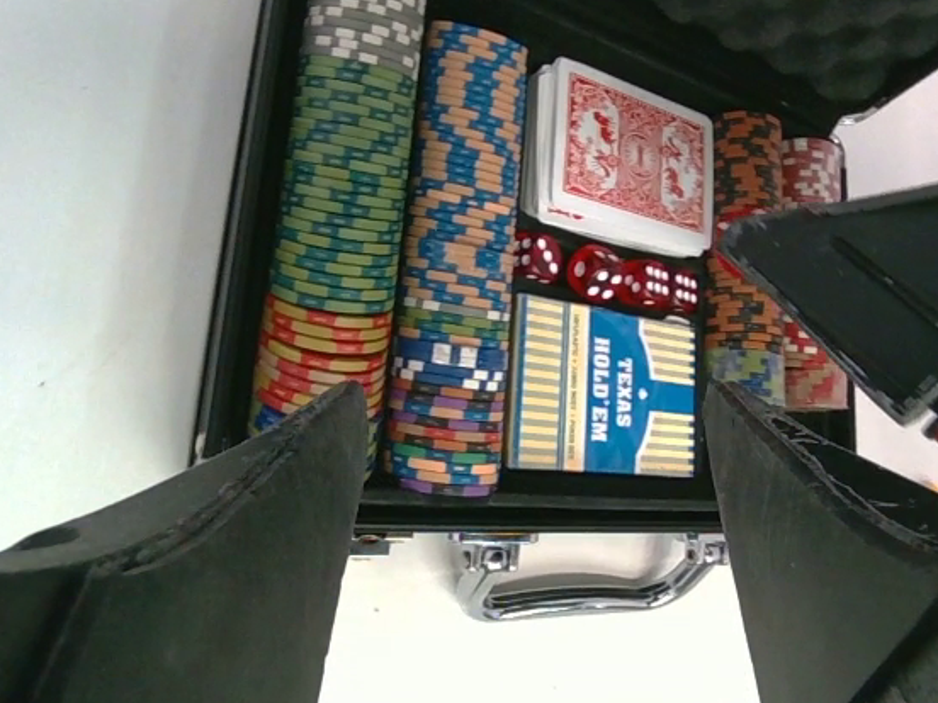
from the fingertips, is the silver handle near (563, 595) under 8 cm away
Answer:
No.
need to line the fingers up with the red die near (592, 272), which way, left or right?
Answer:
right
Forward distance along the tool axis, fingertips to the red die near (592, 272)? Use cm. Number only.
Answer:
11.9
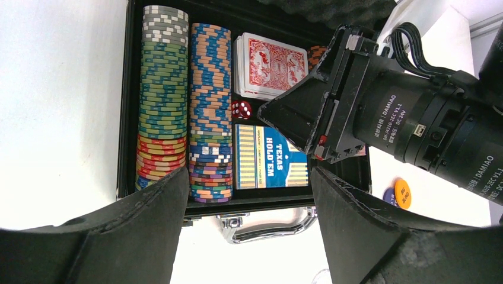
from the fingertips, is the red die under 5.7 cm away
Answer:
No.
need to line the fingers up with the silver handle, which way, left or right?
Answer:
left
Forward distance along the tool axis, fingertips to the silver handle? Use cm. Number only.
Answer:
1.1
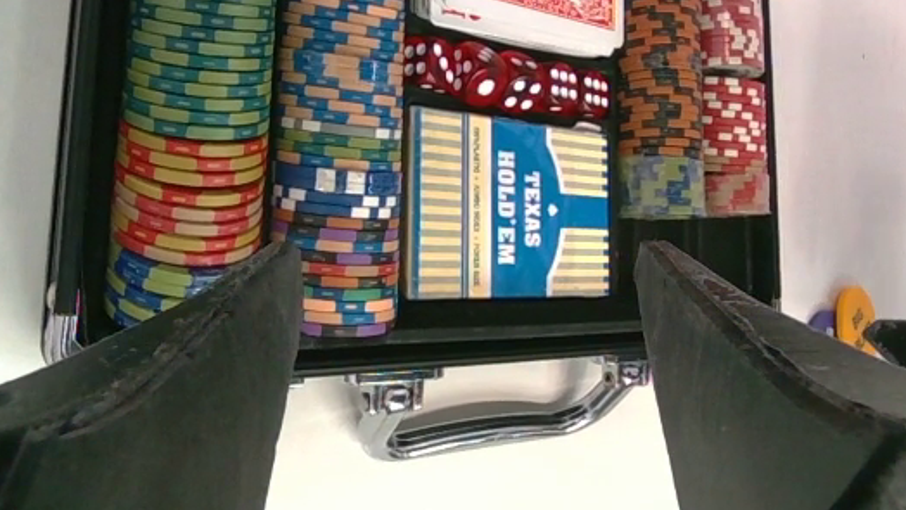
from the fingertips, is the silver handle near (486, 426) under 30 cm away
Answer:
Yes.
